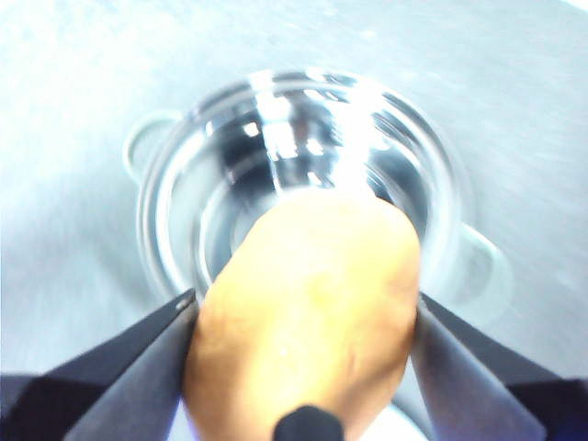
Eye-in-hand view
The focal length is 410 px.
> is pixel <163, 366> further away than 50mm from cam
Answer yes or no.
yes
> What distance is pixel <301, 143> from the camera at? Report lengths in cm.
about 36cm
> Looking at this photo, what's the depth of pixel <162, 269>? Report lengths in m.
about 0.29m
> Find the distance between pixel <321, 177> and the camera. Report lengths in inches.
about 15in
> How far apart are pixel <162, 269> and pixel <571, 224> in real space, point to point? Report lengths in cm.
about 39cm
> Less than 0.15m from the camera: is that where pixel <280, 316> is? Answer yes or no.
yes
